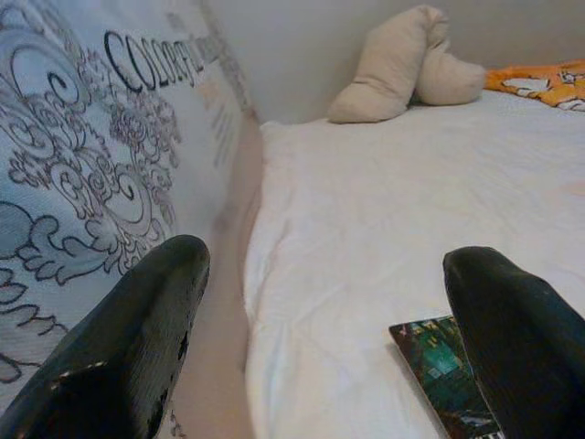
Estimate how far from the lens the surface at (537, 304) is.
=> I'd say 68 mm.
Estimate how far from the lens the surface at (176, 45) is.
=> I'd say 563 mm.
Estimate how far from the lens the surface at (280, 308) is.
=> I'd say 424 mm.
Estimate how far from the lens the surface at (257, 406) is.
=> I'd say 316 mm.
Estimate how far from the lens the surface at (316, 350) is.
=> I'd say 362 mm.
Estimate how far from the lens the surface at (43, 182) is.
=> I'd say 188 mm.
